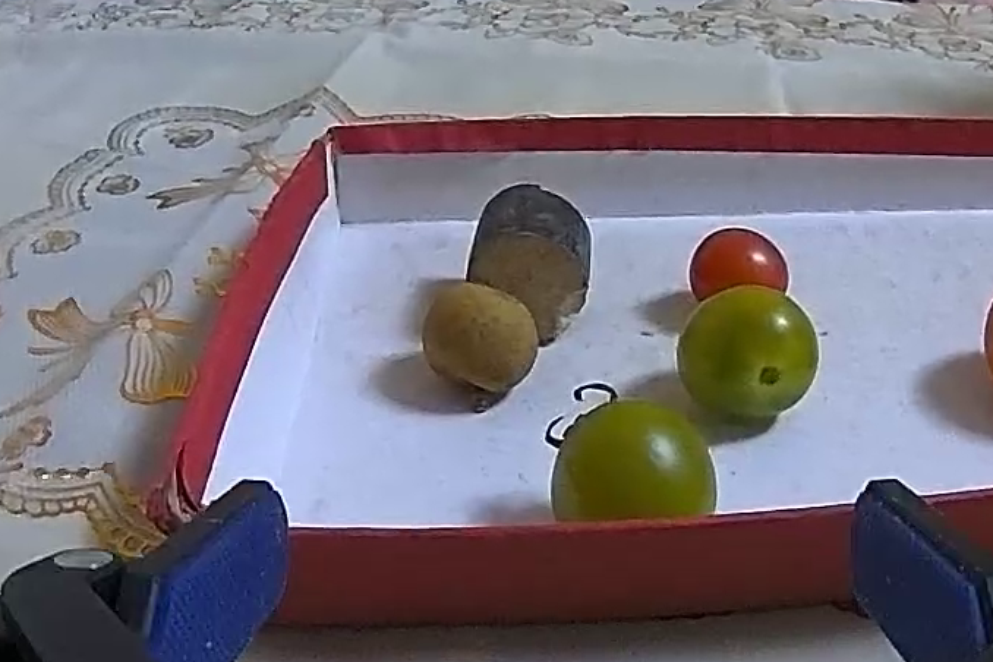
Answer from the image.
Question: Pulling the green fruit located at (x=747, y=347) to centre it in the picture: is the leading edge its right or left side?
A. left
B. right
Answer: A.

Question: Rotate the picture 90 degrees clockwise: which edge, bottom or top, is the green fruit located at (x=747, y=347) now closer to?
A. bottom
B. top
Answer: A.

